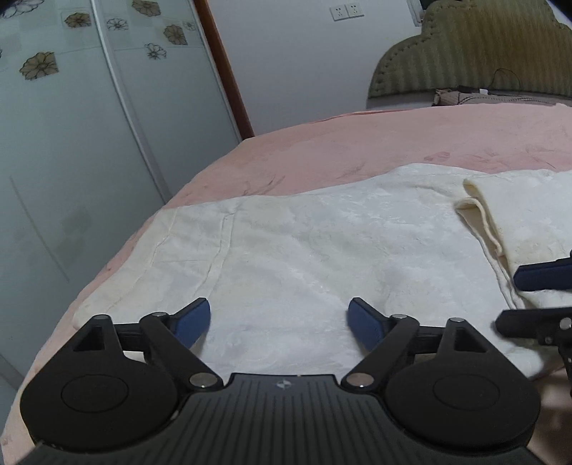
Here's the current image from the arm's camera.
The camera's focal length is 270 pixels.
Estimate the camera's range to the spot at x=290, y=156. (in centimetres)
49.6 cm

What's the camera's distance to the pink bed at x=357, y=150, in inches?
17.0 in

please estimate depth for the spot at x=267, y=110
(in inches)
60.2 in

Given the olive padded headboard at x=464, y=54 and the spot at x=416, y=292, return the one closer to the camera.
The spot at x=416, y=292

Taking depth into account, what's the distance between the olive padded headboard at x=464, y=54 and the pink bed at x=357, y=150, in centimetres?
136.6 cm

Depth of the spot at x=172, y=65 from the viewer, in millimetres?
985 mm

